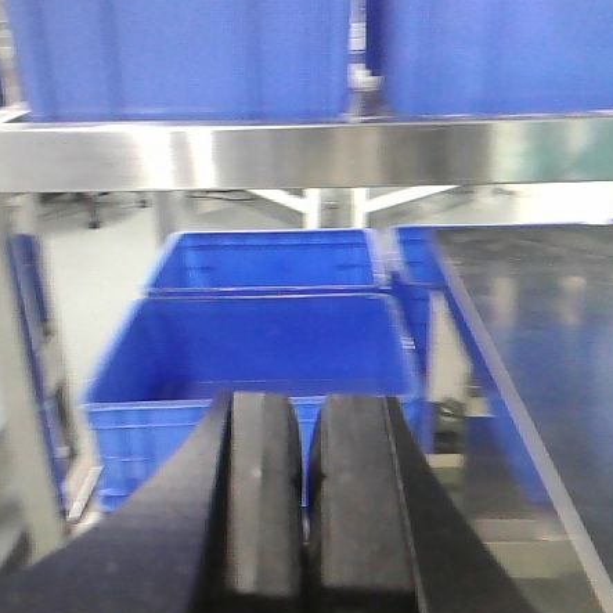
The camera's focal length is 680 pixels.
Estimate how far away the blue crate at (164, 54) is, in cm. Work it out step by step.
Real size ≈ 30.7 cm
Endpoints: (17, 54), (348, 54)
Size in the image = 348 - 17 = 331 px
Depth = focal length × real size / size in the image = 680 × 30.7 / 331 = 63.1 cm
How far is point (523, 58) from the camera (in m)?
0.652
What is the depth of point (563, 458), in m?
0.338
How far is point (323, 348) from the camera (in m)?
1.124
